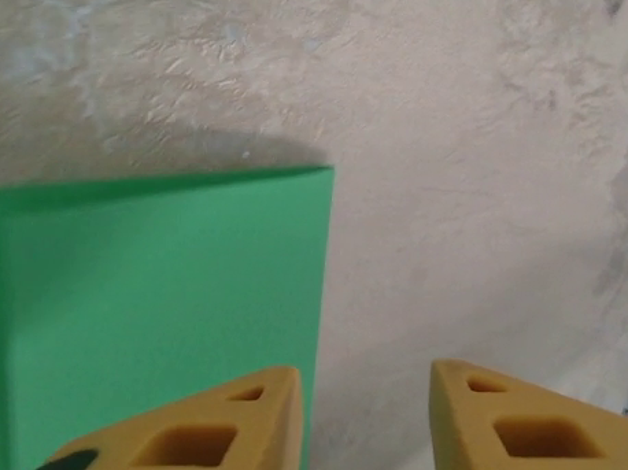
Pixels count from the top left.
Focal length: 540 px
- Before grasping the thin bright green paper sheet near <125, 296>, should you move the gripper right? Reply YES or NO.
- NO.
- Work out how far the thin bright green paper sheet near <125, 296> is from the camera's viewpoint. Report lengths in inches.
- 5.0 inches.
